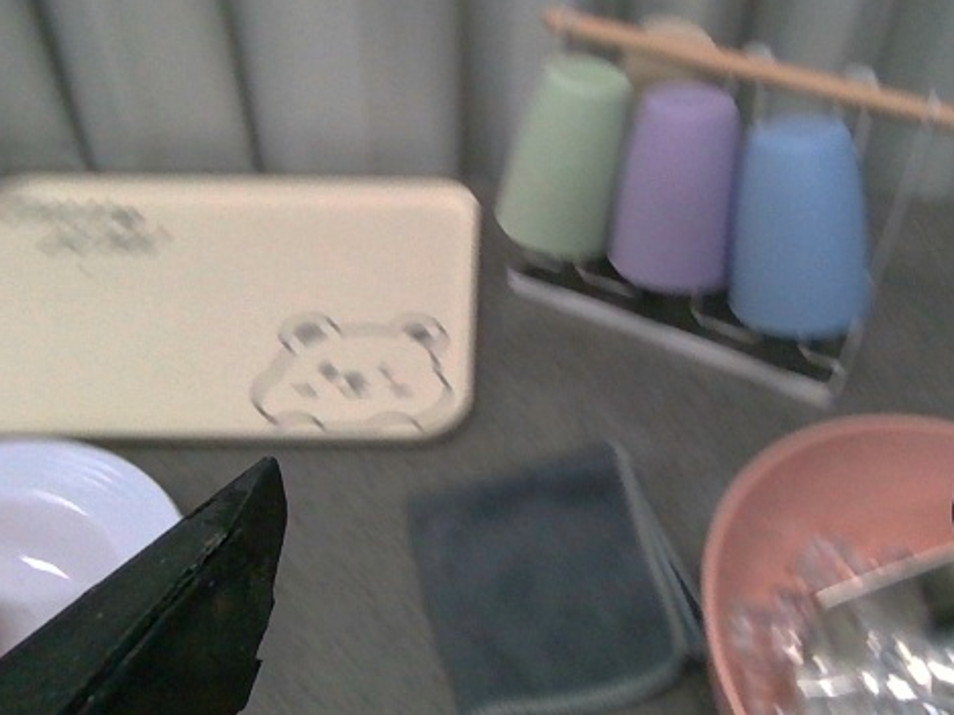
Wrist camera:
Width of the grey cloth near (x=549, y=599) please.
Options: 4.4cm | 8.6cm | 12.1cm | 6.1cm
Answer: 12.1cm
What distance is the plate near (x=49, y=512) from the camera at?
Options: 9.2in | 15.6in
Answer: 15.6in
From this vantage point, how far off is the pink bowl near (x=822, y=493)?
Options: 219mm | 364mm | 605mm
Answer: 364mm
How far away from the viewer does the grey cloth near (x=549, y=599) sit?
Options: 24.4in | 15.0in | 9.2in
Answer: 15.0in
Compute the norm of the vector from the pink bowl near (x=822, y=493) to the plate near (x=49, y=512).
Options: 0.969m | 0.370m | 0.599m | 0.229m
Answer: 0.370m
